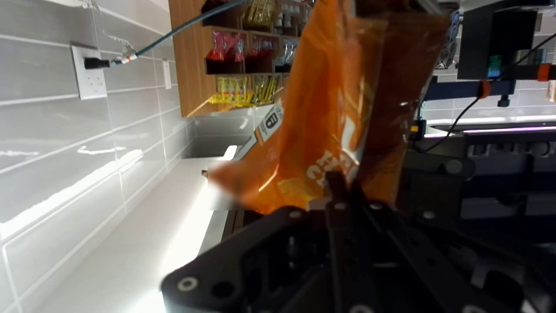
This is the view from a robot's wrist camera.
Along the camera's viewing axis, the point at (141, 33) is 1044 millimetres out.
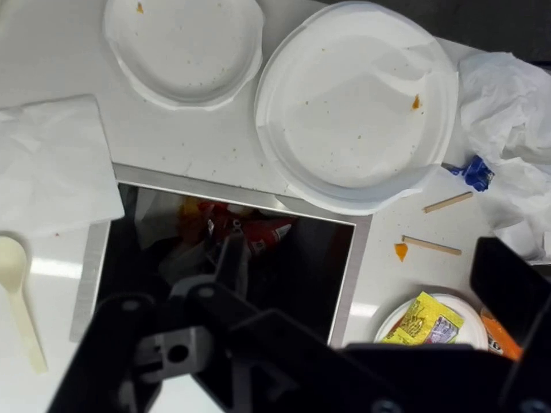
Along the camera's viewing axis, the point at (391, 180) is 460 millimetres out.
